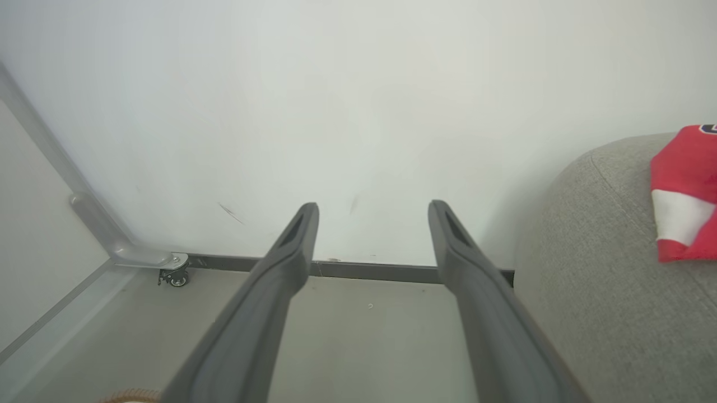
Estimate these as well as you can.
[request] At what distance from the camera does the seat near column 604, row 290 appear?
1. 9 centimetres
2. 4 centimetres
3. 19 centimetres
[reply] 3.
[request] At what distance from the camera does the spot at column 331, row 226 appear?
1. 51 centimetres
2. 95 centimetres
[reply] 1.
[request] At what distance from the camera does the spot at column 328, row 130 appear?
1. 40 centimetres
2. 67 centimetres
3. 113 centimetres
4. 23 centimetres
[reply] 1.
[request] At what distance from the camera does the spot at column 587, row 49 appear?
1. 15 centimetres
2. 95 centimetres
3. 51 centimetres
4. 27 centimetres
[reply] 4.
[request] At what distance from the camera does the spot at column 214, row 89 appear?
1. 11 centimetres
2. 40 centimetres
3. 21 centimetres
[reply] 2.
